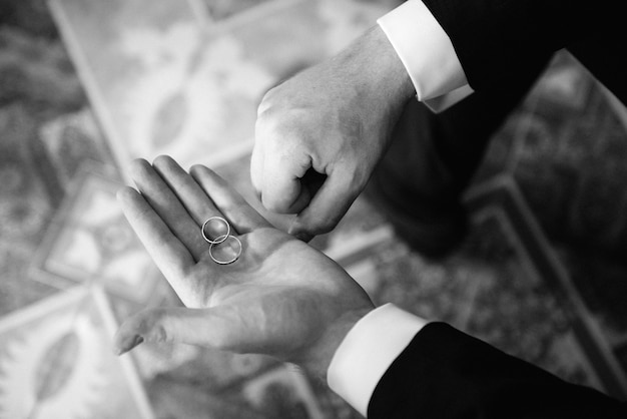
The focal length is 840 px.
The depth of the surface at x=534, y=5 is 59.8 cm.
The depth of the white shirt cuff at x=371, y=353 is 57.2 cm.
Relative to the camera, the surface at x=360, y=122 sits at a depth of 62.2 cm.
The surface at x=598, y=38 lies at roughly 64.1 cm from the camera.
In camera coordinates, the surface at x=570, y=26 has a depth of 61.0 cm.
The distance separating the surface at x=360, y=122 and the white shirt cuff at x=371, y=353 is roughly 17.0 cm.
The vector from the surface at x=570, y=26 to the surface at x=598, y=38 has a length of 4.4 cm.
